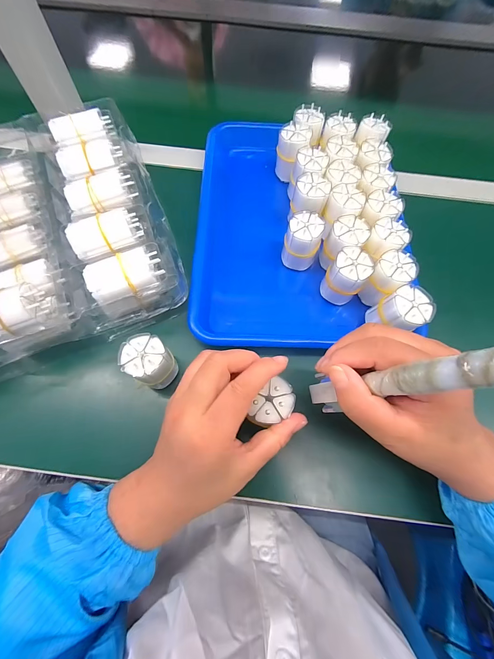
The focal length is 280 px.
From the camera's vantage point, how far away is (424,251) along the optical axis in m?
0.990

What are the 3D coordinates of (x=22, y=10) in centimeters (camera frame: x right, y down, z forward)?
(-22.5, -31.9, 28.1)

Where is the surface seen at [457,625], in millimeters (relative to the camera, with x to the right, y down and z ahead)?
(343, 482, 457)

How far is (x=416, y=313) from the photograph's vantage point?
0.253 meters

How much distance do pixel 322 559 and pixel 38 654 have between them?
0.744ft

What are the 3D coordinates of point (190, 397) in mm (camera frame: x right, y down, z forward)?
(-39, 48, 195)

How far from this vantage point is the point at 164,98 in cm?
135.5

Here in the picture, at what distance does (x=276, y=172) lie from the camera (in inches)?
15.34

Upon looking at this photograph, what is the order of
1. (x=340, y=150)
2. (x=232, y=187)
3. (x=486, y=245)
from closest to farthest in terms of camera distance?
(x=340, y=150)
(x=232, y=187)
(x=486, y=245)

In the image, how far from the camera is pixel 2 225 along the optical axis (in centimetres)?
32.3

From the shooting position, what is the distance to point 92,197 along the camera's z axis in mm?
281

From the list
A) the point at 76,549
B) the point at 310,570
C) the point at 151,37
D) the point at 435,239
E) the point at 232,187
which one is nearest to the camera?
the point at 76,549

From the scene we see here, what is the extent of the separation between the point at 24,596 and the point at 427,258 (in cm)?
120.9

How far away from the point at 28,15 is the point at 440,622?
39.58 inches

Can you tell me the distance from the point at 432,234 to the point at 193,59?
1403mm

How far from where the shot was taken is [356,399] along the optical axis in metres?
0.172

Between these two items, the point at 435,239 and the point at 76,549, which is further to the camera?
the point at 435,239

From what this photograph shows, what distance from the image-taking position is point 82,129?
32.1 cm

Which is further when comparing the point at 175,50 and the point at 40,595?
the point at 175,50

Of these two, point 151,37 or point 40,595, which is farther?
point 151,37

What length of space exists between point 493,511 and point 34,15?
604 millimetres

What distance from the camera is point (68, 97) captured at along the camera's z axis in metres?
0.347

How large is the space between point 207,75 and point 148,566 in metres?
1.478
